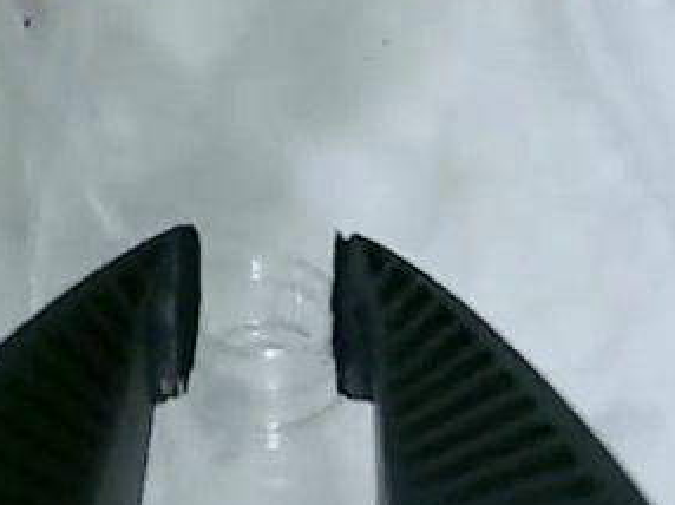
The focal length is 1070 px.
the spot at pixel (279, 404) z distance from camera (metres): 0.169
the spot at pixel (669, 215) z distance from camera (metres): 0.150
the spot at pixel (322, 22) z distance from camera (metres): 0.134
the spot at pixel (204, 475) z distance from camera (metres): 0.178
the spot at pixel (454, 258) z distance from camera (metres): 0.154
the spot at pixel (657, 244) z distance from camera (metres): 0.152
